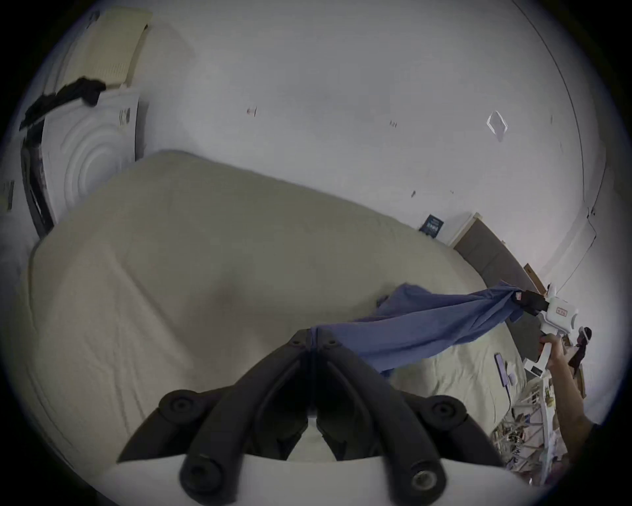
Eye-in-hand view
- depth at the surface at x=252, y=295 (cm): 32.5
- depth at the surface at x=282, y=306 (cm): 33.5
- depth at the surface at x=422, y=205 (cm): 104.2
- depth at the surface at x=252, y=296 (cm): 32.3
- depth at the surface at x=265, y=265 (cm): 39.1
- depth at the surface at x=317, y=135 (cm): 75.6
- measured depth of the surface at x=412, y=216 (cm): 109.1
